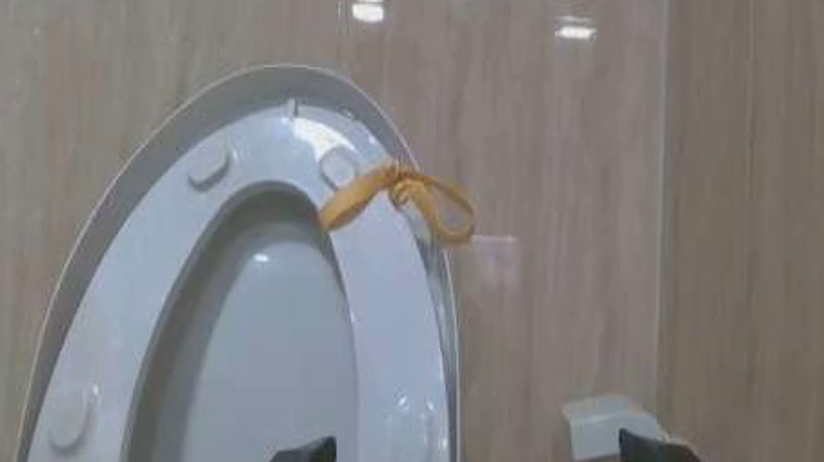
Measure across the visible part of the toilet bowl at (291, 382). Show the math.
Physical size ≈ 37.5 cm
Edges: (31, 382), (455, 382)
Apparent size = 455 − 31 = 424 px
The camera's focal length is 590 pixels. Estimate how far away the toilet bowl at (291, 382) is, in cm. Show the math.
Distance = focal length × physical size / apparent size = 590 × 37.5 / 424 = 52.2 cm
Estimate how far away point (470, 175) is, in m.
0.697
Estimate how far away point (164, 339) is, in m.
0.541
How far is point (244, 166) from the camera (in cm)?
57.4
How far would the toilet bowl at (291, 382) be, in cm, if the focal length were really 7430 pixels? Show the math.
Distance = focal length × physical size / apparent size = 7430 × 37.5 / 424 = 657.1 cm
